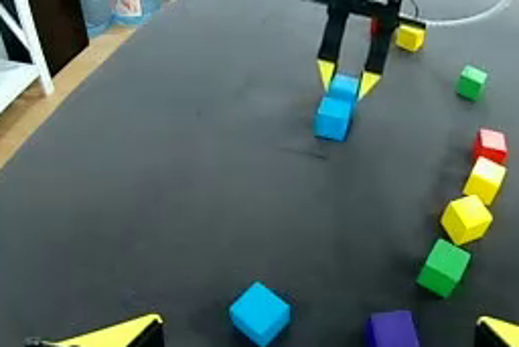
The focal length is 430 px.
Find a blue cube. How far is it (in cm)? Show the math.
Location: (260, 315)
Opposite edges: (241, 295), (279, 333)
Size in pixels = √((279 - 241)² + (333 - 295)²) = 54 px
Real size ≈ 3.7 cm
Depth = focal length · real size / size in pixels = 430 · 3.7 / 54 = 29.5 cm
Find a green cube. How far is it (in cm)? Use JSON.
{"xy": [445, 268], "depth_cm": 31.5}
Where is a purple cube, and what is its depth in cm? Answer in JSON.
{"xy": [390, 331], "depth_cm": 27.6}
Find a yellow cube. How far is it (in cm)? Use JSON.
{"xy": [467, 218], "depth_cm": 35.1}
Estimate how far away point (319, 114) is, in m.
0.43
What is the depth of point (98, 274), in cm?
31.4
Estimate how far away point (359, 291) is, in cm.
32.9
